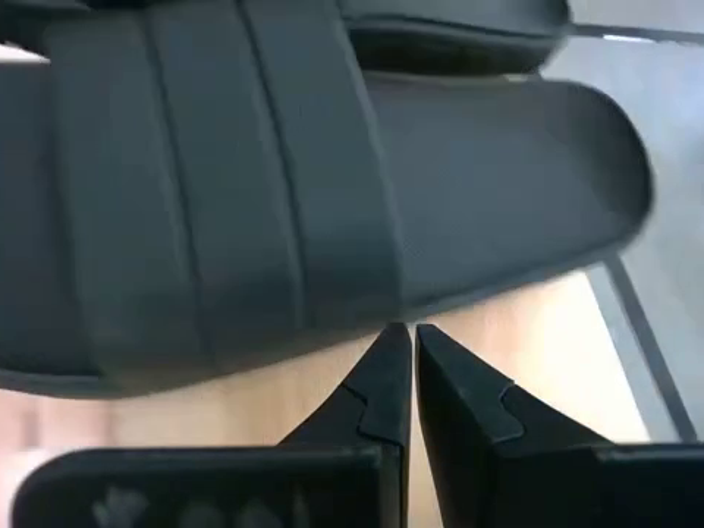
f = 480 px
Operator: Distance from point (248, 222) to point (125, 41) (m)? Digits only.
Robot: 0.059
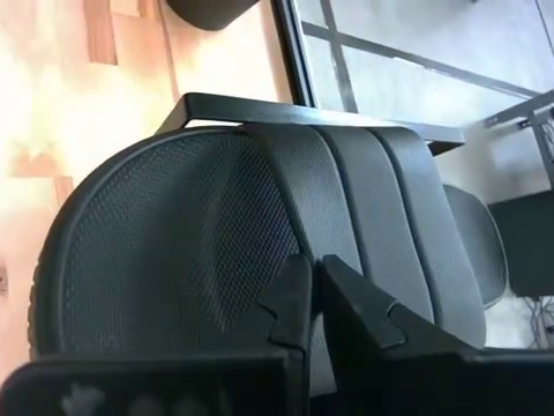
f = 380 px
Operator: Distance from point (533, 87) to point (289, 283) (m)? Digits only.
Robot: 4.274
